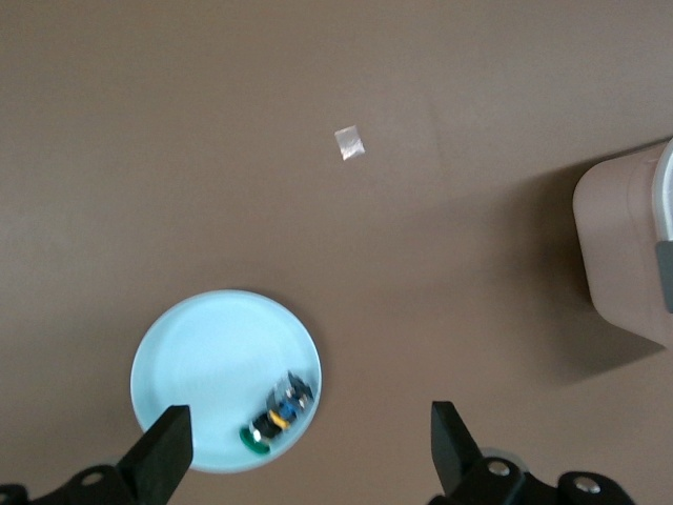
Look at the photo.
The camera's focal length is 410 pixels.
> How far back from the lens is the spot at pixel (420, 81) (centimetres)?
43.1
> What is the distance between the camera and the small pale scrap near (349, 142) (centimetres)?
42.5
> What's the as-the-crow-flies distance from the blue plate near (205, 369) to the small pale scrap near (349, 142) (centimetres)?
27.9
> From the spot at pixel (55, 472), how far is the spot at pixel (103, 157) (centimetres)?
31.8
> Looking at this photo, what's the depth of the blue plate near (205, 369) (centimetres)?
42.0
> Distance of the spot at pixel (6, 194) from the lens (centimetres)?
37.9
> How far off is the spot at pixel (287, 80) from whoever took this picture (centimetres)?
41.0
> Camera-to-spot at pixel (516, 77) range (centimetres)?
44.7
